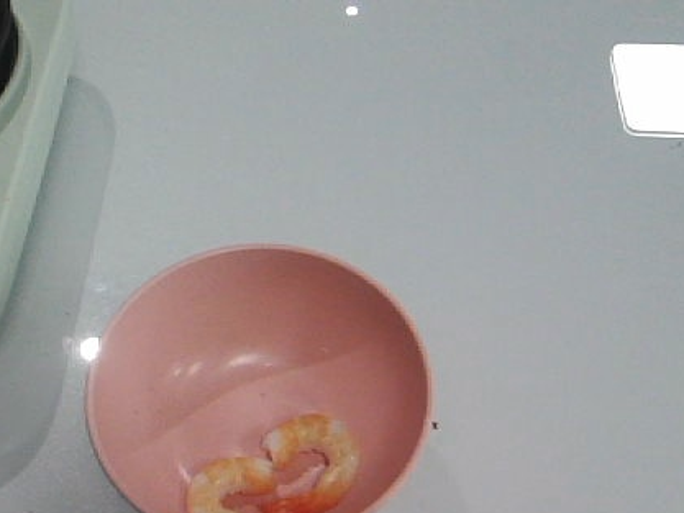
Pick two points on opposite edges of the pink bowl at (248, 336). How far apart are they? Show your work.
Physical size ≈ 13.2 cm
Opposite edges: (86, 399), (430, 399)
Apparent size = 430 - 86 = 344 px
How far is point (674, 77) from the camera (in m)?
0.477
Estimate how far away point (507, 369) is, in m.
0.381
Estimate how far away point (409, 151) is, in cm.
45.1
